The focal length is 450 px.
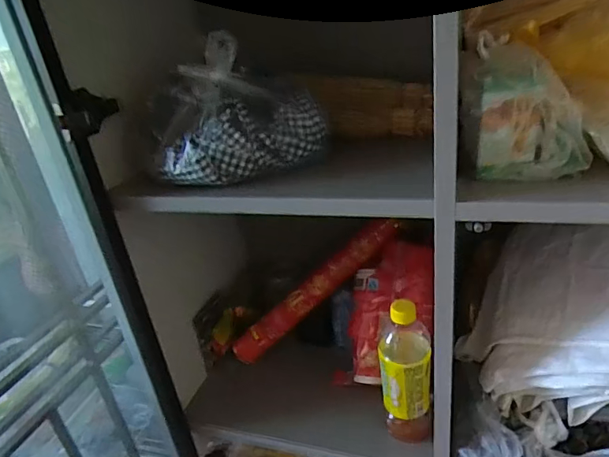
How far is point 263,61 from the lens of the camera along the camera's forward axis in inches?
30.42

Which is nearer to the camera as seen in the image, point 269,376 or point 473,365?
point 473,365

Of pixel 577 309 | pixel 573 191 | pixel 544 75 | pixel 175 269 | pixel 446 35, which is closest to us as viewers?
pixel 446 35

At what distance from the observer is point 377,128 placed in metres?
0.595

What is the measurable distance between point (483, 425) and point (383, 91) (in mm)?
450

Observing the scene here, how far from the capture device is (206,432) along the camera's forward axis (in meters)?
0.805

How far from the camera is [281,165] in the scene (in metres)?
0.529

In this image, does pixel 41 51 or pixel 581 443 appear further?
pixel 581 443

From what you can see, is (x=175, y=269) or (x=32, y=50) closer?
(x=32, y=50)

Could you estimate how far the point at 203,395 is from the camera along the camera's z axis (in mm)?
812

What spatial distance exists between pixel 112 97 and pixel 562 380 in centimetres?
62.0

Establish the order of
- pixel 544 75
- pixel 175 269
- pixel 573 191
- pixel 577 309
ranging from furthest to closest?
pixel 175 269 → pixel 577 309 → pixel 573 191 → pixel 544 75

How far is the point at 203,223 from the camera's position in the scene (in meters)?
0.830

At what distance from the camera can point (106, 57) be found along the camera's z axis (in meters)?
0.551

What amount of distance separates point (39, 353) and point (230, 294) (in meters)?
0.335

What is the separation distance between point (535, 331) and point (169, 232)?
56.9 centimetres

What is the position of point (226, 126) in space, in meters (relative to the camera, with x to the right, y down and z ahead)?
(-0.086, -0.113, 0.497)

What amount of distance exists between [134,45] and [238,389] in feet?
1.984

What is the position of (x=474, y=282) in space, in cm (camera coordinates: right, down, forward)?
(26.7, 8.5, 70.6)

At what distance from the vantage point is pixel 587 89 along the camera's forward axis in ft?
1.334

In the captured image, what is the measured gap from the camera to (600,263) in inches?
20.39

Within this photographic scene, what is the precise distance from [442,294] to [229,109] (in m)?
0.300

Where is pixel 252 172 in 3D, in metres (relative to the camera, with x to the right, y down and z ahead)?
(-0.059, -0.064, 0.513)
